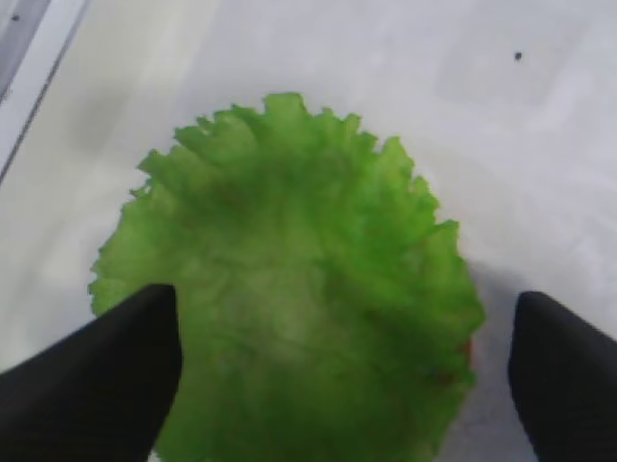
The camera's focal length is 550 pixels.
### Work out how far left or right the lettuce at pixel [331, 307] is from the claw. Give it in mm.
5 millimetres to the left

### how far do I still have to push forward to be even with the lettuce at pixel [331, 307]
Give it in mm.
roughly 20 millimetres

